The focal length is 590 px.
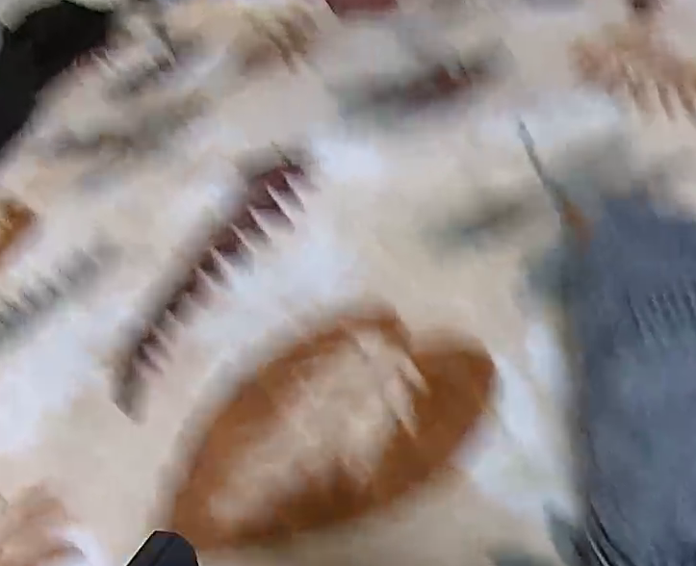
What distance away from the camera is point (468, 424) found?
0.223 metres

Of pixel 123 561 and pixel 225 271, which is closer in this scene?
pixel 123 561

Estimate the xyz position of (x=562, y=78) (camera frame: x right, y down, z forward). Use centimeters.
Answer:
(15.4, -15.8, 40.6)

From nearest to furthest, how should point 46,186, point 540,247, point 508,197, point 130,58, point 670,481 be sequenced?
point 670,481
point 540,247
point 508,197
point 46,186
point 130,58

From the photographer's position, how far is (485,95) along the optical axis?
0.411 meters

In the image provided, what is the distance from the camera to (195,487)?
234mm

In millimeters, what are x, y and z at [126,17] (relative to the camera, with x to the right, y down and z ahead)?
(-308, -363, 707)

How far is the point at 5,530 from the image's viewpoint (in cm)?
24.6

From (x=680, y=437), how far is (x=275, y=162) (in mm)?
328

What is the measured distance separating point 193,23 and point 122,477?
0.572 metres

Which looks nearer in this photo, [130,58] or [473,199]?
[473,199]

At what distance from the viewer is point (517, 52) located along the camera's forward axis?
45.6 cm

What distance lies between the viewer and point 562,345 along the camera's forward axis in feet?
0.788

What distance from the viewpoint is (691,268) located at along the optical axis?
0.195 meters

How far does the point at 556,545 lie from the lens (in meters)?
0.178

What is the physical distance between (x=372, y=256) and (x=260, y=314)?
0.066 m

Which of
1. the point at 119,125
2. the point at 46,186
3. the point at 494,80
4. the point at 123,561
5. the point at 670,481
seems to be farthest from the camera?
the point at 119,125

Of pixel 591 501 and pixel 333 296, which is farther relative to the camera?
pixel 333 296

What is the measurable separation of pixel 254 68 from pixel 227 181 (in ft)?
0.694

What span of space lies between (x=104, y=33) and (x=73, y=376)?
0.606 meters

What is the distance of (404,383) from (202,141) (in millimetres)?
308

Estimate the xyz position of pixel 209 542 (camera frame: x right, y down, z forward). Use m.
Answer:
(-0.057, 0.099, 0.212)

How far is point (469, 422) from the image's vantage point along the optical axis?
22.4cm
